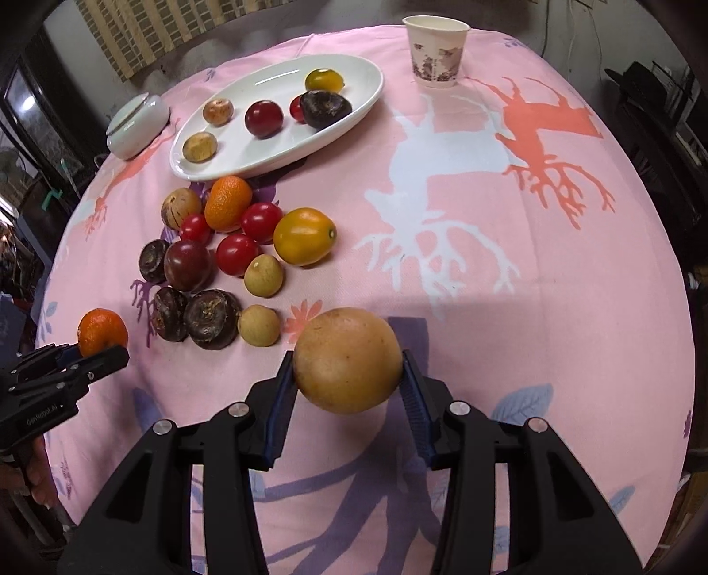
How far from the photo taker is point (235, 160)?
23.9 centimetres

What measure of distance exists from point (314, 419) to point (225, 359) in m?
0.07

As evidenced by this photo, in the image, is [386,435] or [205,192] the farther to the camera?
[205,192]

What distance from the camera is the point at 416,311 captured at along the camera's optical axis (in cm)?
15.9

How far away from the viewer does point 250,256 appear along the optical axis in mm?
176

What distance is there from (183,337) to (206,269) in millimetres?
55

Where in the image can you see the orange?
(103,332)

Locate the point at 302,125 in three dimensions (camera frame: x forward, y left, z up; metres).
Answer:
(0.239, 0.049, 0.166)

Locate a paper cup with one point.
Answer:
(436, 53)

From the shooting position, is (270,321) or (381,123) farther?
(381,123)

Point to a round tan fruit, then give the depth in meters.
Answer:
(348,365), 0.096 meters

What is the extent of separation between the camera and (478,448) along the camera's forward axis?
57 mm

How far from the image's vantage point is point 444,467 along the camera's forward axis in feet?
0.20

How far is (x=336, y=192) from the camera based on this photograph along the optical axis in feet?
0.67

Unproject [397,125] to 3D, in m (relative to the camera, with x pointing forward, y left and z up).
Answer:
(0.221, -0.044, 0.155)

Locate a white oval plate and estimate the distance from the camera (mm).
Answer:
(248,151), 241 mm

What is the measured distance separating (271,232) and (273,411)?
137 millimetres

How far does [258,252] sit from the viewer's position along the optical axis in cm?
18.2

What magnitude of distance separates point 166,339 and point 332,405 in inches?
6.04

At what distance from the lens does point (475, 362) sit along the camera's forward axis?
0.465 ft

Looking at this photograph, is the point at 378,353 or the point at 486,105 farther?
the point at 486,105

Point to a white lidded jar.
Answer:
[137, 124]
